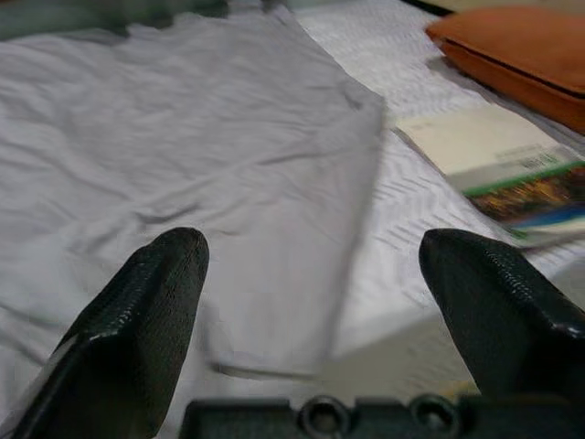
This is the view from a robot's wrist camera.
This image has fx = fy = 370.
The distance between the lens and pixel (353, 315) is 13.9 in.
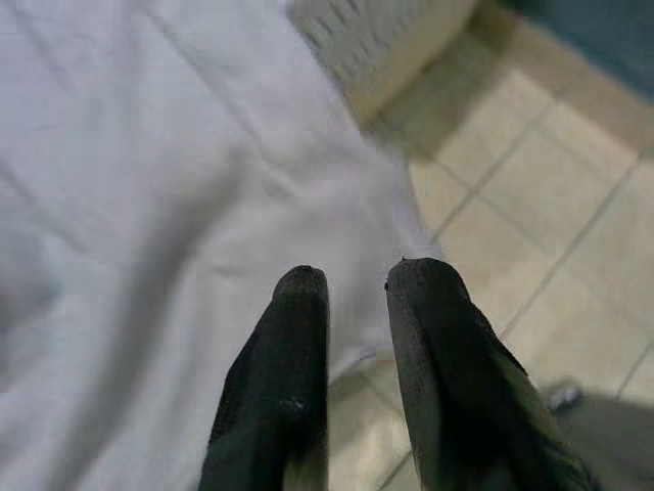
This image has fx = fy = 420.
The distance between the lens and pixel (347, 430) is 25.1 in.
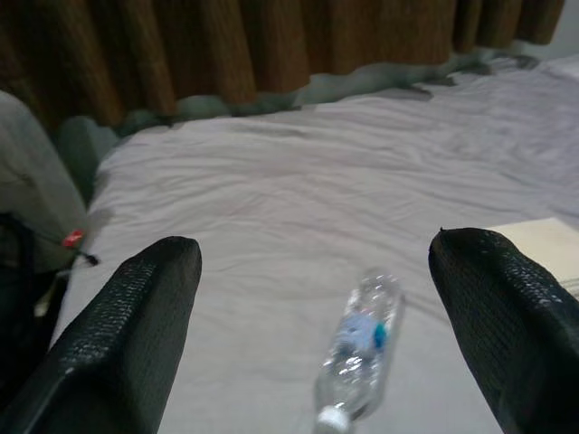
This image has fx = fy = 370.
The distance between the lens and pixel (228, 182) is 28.5 in.
